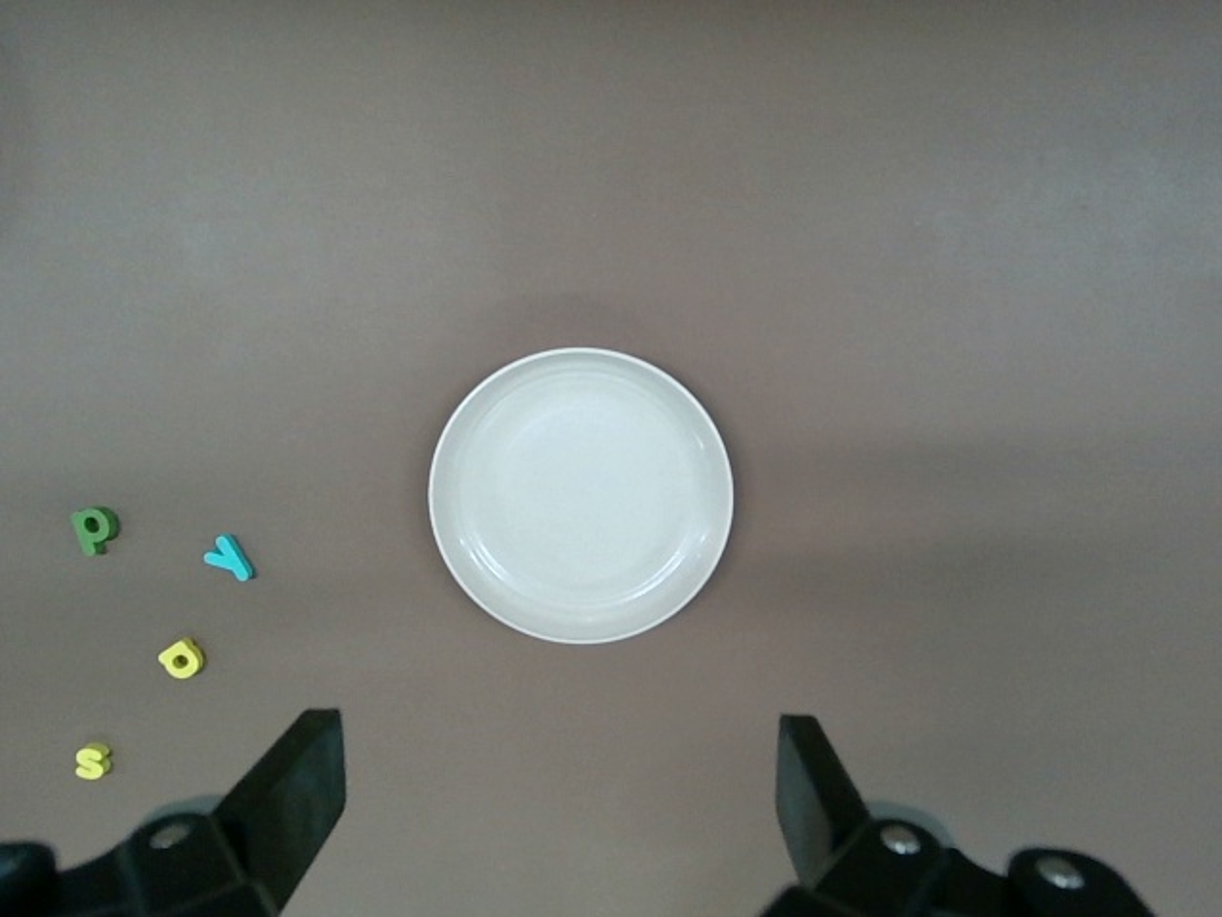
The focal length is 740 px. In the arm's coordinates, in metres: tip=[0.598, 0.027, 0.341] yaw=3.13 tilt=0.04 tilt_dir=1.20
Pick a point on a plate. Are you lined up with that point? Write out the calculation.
Plate: at (583, 486)
Where the gripper would land: (602, 473)
Gap right in the picture ≈ -0.013 m
Gap up in the picture ≈ -0.009 m
Picture right, in the arm's axes = (cos(yaw), sin(yaw)) = (cos(3.13), sin(3.13)) = (-1.000, 0.012)
Picture up, in the arm's axes = (-sin(yaw), cos(yaw)) = (-0.012, -1.000)
Move = gap right · picture right + gap up · picture up = -0.013 · (-1.000, 0.012) + (-0.009) · (-0.012, -1.000) = (0.013, 0.009) m
New position = tip + move = (0.598, 0.027) + (0.013, 0.009) = (0.611, 0.036) m
Length of the move = √(0.013² + 0.009²) = 0.016 m
Lined up (within 0.02 m)? 0.016 < 0.02, so yes
